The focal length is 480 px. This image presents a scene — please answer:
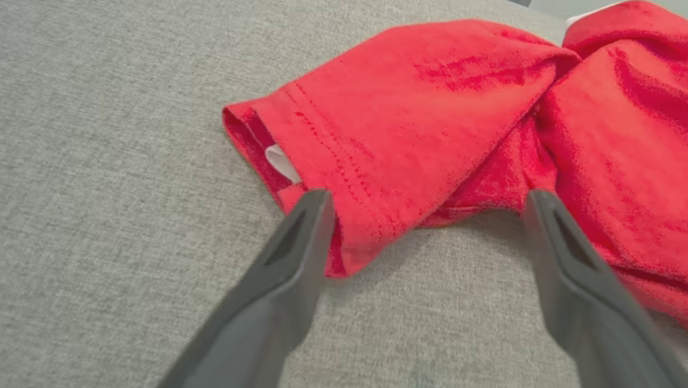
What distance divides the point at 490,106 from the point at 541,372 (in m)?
0.093

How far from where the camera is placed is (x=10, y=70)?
19.2 centimetres

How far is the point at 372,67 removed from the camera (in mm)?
179

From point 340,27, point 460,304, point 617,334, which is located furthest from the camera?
point 340,27

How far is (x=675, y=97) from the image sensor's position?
0.179m

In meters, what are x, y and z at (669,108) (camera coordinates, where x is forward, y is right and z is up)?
(0.181, 0.137, 0.036)

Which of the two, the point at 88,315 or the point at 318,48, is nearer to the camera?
the point at 88,315

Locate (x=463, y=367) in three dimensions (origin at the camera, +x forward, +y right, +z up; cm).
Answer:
(14.9, 3.8, -5.4)

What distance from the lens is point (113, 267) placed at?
151 millimetres

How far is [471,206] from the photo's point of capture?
0.170 metres

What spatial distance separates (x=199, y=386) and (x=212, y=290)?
88 millimetres

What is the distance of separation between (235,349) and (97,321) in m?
0.087

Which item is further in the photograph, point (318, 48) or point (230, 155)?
point (318, 48)

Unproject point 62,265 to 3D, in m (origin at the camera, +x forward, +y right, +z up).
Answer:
(0.148, -0.078, -0.020)

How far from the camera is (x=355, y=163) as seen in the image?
0.504ft

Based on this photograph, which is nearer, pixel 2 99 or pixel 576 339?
pixel 576 339

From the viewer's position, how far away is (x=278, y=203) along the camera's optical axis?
172 millimetres

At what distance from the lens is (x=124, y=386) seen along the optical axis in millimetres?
132

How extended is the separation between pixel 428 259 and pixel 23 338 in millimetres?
119

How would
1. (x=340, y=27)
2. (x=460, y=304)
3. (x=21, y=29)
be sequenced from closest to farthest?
(x=460, y=304) → (x=21, y=29) → (x=340, y=27)

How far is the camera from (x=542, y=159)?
173mm

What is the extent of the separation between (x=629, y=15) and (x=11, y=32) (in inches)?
10.57

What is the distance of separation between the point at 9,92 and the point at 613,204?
0.219 m
